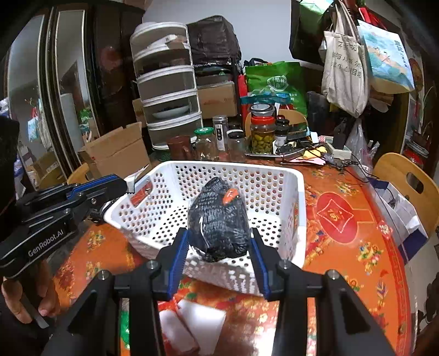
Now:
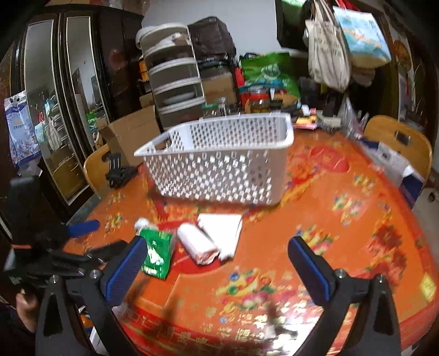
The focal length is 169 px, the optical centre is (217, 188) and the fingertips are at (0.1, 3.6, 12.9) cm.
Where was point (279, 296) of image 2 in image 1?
out of view
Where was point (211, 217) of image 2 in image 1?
[192, 307]
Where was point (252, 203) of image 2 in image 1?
[240, 291]
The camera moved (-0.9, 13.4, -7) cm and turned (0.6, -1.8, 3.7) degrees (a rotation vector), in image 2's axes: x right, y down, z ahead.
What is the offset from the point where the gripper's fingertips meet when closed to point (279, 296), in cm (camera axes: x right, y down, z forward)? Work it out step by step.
Same point in image 1: out of view, so can't triangulate
Depth: about 16.3 cm
Right of the camera: about 7.6 cm
Down from the camera: about 13.2 cm
Offset = (right, down, depth) - fingertips = (7.6, 13.2, 16.3) - (0.1, 3.6, 12.9) = (7.5, 9.6, 3.4) cm
Between the fingers? no
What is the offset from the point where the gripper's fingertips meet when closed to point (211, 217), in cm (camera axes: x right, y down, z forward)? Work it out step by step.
Same point in image 1: (192, 307)
Lens distortion: too large to triangulate
Depth: about 26.8 cm
Right of the camera = (x - centre x) * depth / focal length = (211 - 217) * 26.8 / 169 = -1.0 cm
Down from the camera = (y - centre y) * depth / focal length = (217 - 188) * 26.8 / 169 = 4.6 cm
Offset = (right, down, depth) - fingertips = (-1.0, 4.6, 26.8) - (0.1, 3.6, 12.9) = (-1.1, 1.0, 13.9) cm
Between the fingers? no
